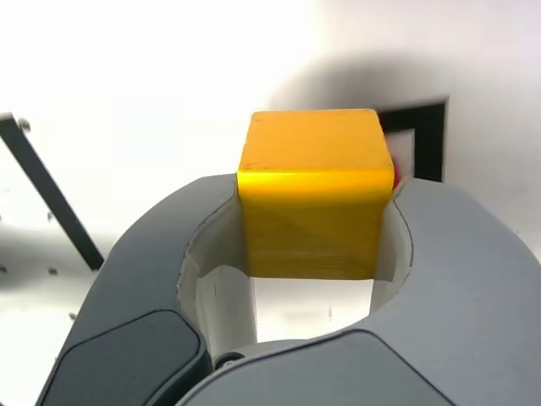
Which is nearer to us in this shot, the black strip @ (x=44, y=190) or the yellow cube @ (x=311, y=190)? yellow cube
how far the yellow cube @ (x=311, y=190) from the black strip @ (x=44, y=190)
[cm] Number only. 26.9
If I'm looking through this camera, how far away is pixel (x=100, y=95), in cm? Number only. 25.1
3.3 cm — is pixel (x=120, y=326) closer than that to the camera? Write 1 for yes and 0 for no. 0
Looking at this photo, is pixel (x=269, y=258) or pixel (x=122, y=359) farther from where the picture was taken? pixel (x=269, y=258)
